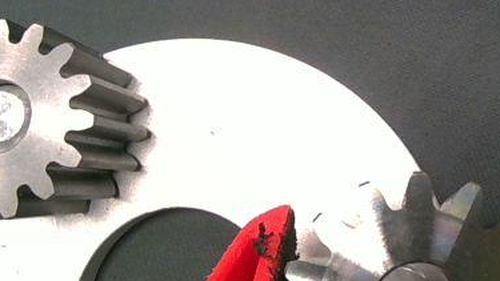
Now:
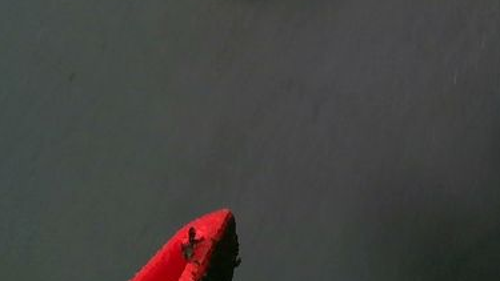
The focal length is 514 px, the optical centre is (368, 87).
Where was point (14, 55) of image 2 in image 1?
out of view
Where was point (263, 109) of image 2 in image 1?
out of view
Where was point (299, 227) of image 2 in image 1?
out of view
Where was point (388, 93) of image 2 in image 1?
out of view
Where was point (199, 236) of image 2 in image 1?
on the gripper
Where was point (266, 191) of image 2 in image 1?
out of view
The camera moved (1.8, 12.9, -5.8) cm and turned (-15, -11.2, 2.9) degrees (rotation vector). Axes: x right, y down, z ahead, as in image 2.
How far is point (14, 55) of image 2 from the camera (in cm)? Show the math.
In image 1: out of view, so can't triangulate
Estimated depth ≈ 23.3 cm
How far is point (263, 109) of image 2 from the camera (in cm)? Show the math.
In image 1: out of view, so can't triangulate
Estimated depth ≈ 21.1 cm
